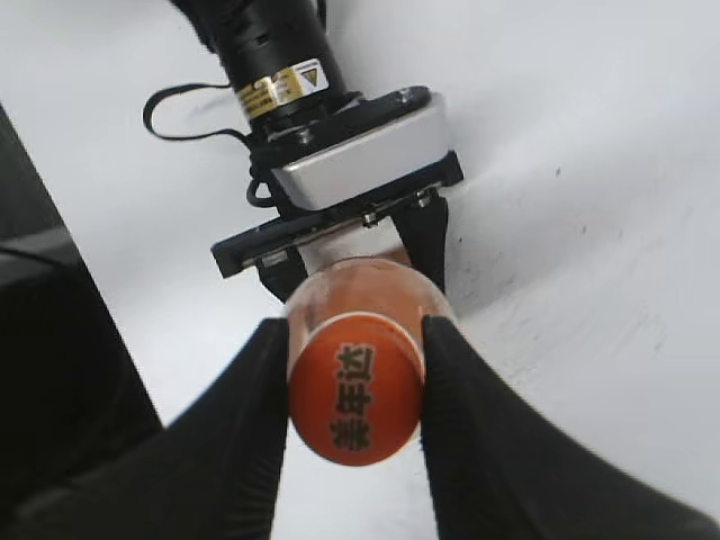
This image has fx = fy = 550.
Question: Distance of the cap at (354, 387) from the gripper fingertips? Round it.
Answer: 1 cm

